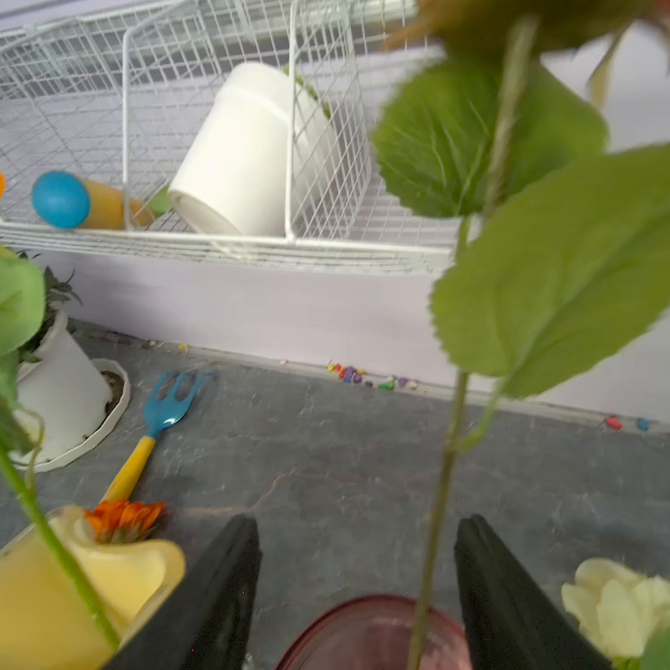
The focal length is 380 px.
If I want the fingers aimed exactly at the cream rose at <628, 598>, how do I shift them without going forward? A rough figure will do.
209 mm right, 215 mm down
Please estimate how far the cream rose at <628, 598> lies ahead of the gripper tips along its pointing axis. A rough figure will do.
about 109 mm
